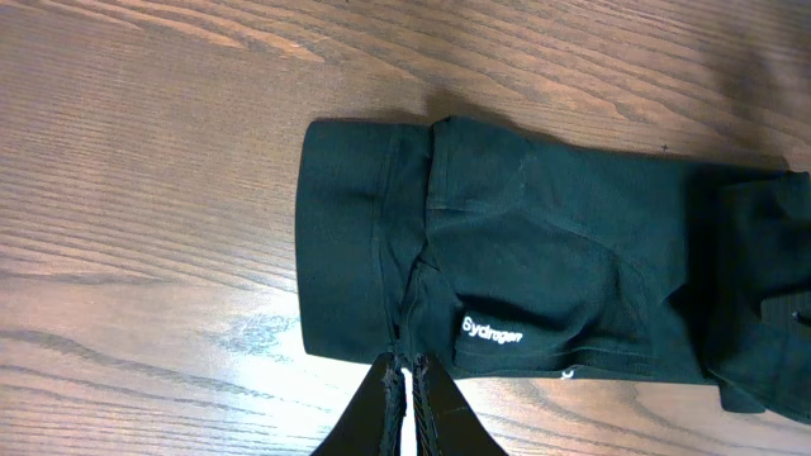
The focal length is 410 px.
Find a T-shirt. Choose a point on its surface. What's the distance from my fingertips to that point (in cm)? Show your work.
Where the fingertips would meet: pixel (404, 373), depth ≈ 9.5 cm
T-shirt: pixel (525, 257), depth ≈ 32.3 cm
Ahead = object depth - fingertip depth = 32.3 - 9.5 = 22.8 cm
Right of the fingertips ≈ 9.2 cm
Down from the fingertips ≈ -1.1 cm
Straight-line distance = √(ahead² + right² + down²) = √(22.8² + 9.2² + (-1.1)²) = 24.6 cm
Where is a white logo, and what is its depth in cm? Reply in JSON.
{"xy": [477, 329], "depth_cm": 30.7}
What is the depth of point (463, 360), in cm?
31.5
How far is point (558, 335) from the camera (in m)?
0.32
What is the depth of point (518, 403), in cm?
33.0
